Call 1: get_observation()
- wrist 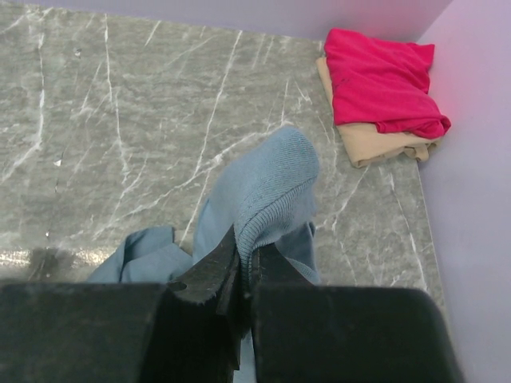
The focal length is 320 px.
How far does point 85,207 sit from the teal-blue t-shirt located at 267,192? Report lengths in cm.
41.0 centimetres

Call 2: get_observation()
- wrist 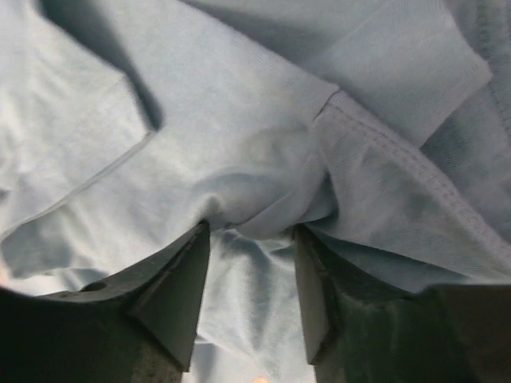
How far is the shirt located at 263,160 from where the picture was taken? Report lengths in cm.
12.6 centimetres

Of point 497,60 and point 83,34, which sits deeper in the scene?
point 83,34

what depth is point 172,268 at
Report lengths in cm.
9.1 centimetres

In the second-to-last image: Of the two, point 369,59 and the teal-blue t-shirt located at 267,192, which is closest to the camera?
the teal-blue t-shirt located at 267,192

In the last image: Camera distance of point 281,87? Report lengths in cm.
10.9 centimetres

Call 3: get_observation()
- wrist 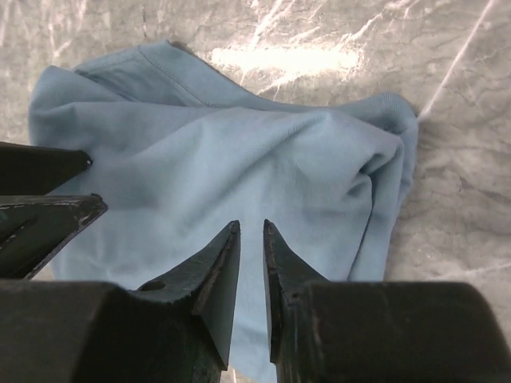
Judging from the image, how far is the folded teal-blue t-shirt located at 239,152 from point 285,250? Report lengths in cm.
8.3 centimetres

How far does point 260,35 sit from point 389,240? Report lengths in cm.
14.2 centimetres

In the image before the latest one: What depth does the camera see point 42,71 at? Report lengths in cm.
15.7 centimetres

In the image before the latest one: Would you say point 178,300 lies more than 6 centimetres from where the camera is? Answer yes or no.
yes

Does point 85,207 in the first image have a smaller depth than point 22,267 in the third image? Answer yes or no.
no

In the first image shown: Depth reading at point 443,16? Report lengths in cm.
57.7 centimetres

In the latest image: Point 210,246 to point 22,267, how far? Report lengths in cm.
13.7 centimetres

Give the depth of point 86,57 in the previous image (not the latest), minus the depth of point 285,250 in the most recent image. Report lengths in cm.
3.5 centimetres

